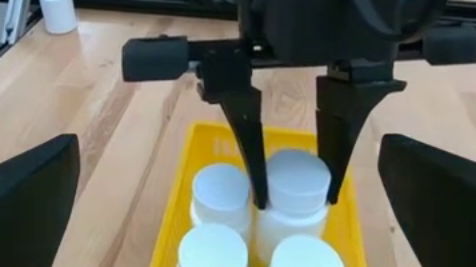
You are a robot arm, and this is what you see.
how much sideways and how much vertical for the gripper to target the white cap seen at (298, 172)
Report lengths in centimetres.
For a straight-on approach to the white cap seen at (298, 172), shift the end effector 5.1 cm right and 7.6 cm down.
Looking down the gripper's axis, how far ahead of the tips is the pill bottle seen at (220, 206)? Report lengths in centimetres.
Along where the gripper points, the separation between its tips and the pill bottle seen at (220, 206) is 10.6 cm.
How far should I advance the hand so its fingertips are level with the yellow basket seen at (212, 146)? Report lengths in centimetres.
Depth-wise, along the approach, the yellow basket seen at (212, 146) lies in front of the fingers by 18.8 cm.
Work out how far the white cap seen at (298, 172) is from the camera's viewpoint. Report lengths in centimetres.
The scene depth at the white cap seen at (298, 172) is 23.6 cm.
